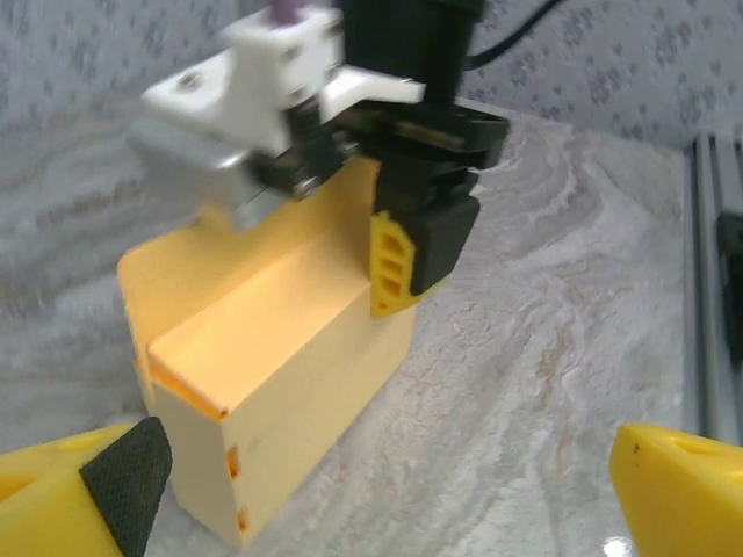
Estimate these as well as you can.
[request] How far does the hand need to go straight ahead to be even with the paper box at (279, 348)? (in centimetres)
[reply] 6.9 centimetres
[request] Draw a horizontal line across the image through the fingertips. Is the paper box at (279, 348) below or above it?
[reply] above
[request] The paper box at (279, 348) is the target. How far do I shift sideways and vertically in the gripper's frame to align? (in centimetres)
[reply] 3.8 centimetres to the left / 2.2 centimetres down
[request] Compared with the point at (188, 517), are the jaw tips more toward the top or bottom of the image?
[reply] top
